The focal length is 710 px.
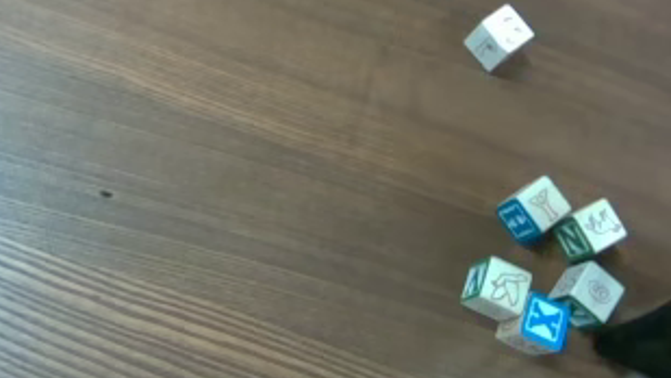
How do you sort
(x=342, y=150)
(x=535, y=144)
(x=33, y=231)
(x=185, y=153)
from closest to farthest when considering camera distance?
(x=33, y=231)
(x=185, y=153)
(x=342, y=150)
(x=535, y=144)

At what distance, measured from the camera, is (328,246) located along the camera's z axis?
462 millimetres

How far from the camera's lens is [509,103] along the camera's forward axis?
540mm

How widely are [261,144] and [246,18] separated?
9.6 cm

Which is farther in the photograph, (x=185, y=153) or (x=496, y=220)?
(x=496, y=220)

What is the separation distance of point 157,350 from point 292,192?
0.135m

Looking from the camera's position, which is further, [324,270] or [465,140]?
[465,140]

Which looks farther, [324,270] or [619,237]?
[619,237]

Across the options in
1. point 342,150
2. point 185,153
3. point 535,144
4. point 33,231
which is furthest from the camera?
point 535,144

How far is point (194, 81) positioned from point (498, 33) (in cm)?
21.7

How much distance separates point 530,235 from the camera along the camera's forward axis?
49.0cm

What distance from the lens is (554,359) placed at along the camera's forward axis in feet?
1.581

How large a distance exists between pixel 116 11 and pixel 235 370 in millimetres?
253

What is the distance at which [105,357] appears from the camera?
39.9 centimetres

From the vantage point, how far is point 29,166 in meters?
0.423

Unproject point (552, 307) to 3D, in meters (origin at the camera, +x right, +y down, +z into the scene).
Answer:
(0.136, 0.076, 0.460)

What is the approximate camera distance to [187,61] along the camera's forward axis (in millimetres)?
477

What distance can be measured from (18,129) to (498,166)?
0.328m

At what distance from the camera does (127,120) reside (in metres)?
0.451

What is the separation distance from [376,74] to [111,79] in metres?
0.186

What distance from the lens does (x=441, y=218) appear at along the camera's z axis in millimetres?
492

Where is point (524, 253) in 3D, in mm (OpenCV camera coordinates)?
(128, 45, 502)

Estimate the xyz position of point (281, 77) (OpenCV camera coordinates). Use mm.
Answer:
(-39, -77, 493)
